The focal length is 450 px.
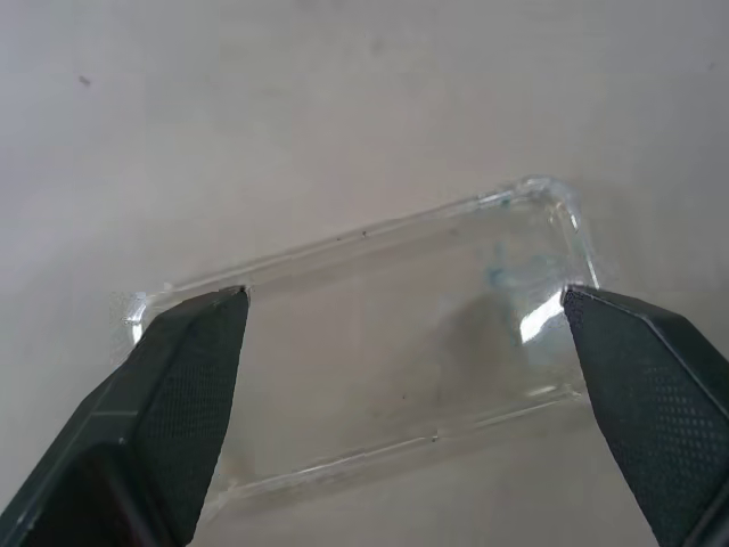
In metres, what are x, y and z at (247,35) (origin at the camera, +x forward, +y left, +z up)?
(0.129, 0.034, 0.070)

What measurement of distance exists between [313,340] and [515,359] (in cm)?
5.2

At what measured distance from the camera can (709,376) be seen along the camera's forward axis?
2.40 inches

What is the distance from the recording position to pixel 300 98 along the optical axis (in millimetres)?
127

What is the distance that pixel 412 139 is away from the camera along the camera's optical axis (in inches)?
4.86

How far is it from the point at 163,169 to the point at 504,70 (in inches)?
3.93

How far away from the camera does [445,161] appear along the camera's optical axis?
0.12 meters

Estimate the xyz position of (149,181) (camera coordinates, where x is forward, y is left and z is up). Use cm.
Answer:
(12.6, 6.1, 2.7)

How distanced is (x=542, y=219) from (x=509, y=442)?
57 millimetres

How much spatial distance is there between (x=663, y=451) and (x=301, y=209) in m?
0.10

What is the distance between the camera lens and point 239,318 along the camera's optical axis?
0.10 metres

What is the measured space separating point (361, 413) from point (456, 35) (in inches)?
4.23

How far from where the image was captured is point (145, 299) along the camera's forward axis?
0.12m

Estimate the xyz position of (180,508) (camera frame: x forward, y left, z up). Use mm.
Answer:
(65, 27, -34)

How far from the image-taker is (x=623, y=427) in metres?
0.08

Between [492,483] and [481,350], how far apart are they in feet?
0.10

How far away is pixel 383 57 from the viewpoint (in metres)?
0.13

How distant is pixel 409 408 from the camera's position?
114 millimetres
